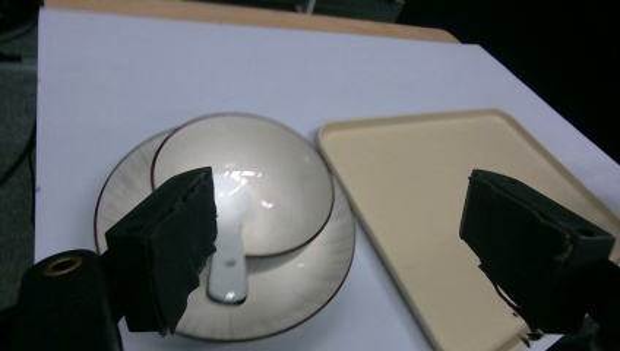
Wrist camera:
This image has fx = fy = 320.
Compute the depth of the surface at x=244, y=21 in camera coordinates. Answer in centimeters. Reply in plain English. Approximately 49.5 cm.
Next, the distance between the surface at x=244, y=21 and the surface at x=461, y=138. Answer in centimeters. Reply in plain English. Looks like 37.1 cm.
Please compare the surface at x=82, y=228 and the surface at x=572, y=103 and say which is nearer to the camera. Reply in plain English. Pretty sure it's the surface at x=82, y=228.
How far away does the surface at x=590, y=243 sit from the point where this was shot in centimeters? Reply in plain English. Depth: 6.2 cm.
